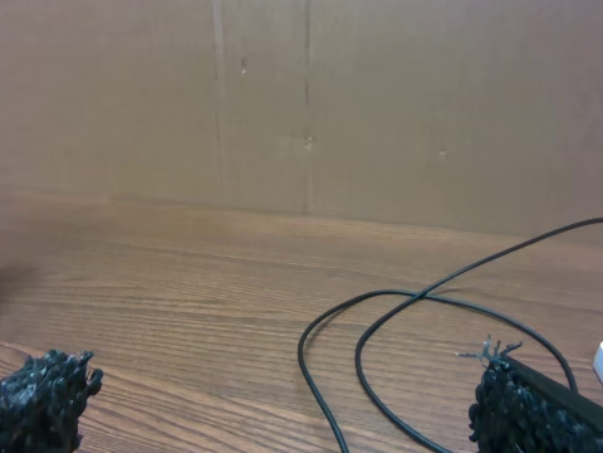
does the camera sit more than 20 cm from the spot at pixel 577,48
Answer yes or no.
Yes

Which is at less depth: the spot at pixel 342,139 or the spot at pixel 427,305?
The spot at pixel 427,305

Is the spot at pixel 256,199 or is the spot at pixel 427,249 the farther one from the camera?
The spot at pixel 256,199

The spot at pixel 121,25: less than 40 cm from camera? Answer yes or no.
No

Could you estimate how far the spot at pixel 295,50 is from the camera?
56.5 cm

